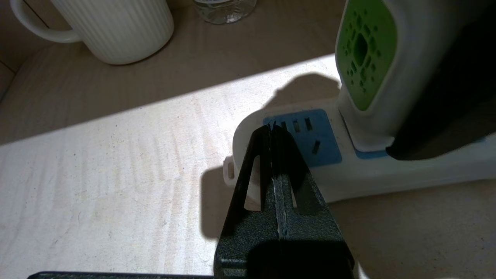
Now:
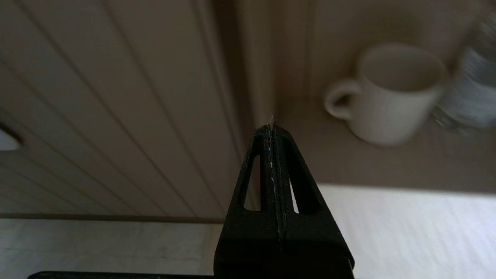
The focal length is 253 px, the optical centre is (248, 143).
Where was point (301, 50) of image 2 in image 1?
out of view
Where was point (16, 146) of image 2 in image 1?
out of view
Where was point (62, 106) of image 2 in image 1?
out of view
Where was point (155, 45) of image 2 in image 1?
out of view
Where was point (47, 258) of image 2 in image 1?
out of view
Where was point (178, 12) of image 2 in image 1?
out of view
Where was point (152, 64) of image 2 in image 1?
out of view
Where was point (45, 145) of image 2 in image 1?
out of view
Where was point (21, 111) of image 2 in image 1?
out of view
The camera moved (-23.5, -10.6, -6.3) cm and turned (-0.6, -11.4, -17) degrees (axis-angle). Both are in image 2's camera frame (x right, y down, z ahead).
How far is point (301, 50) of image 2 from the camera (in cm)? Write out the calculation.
Match in image 1: out of view, so can't triangulate
Estimated depth ≈ 35.8 cm
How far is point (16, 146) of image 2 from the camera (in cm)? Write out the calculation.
Match in image 1: out of view, so can't triangulate
Estimated depth ≈ 64.7 cm
